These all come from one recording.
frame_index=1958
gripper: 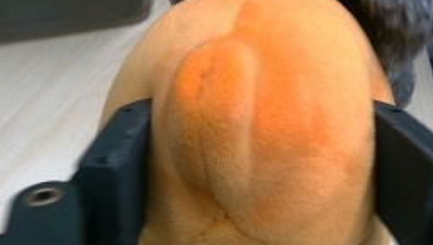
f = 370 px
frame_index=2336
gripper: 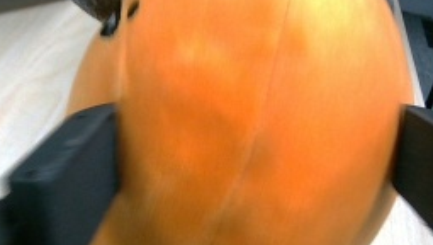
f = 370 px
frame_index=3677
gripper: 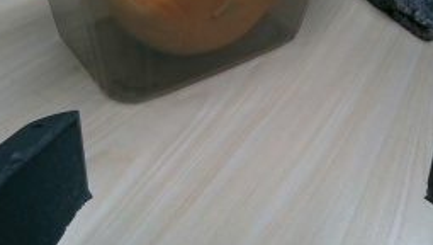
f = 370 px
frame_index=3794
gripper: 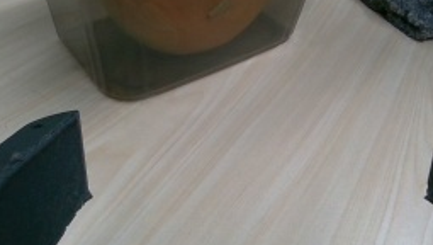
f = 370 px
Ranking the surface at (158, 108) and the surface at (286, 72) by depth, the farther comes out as the surface at (286, 72).
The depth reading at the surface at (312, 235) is 21cm.
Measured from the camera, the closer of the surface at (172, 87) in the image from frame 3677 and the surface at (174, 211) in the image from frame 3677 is the surface at (174, 211) in the image from frame 3677.
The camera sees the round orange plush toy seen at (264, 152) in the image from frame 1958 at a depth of 7cm.
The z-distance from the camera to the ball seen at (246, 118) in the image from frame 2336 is 8cm.
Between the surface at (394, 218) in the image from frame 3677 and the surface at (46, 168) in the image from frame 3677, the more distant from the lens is the surface at (394, 218) in the image from frame 3677.
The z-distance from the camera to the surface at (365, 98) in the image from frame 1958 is 8cm.
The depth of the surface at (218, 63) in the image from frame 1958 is 8cm.
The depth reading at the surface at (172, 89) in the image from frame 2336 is 8cm.
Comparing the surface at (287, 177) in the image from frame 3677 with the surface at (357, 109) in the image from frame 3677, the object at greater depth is the surface at (357, 109) in the image from frame 3677.
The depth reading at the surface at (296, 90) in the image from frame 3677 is 30cm.
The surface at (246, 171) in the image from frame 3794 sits 24cm from the camera.
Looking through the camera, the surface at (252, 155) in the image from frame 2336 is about 8cm away.
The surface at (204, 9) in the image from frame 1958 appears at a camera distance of 9cm.
